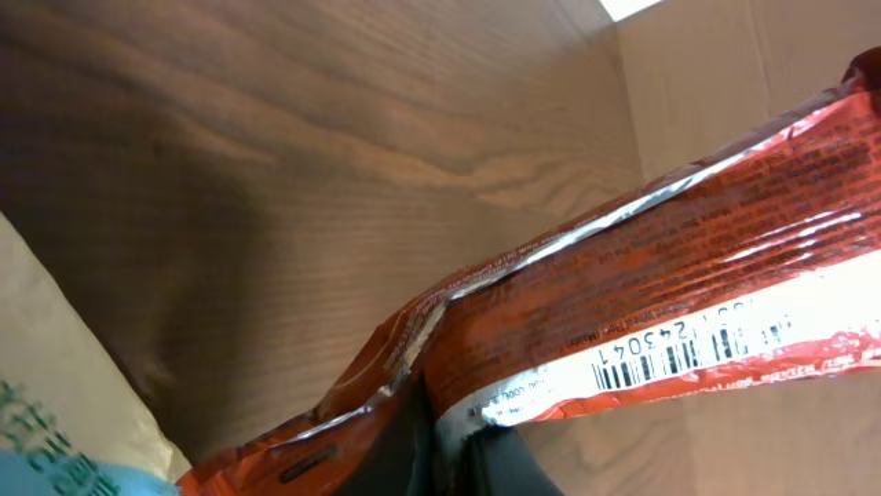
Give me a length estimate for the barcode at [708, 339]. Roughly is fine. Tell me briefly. About 1 in.
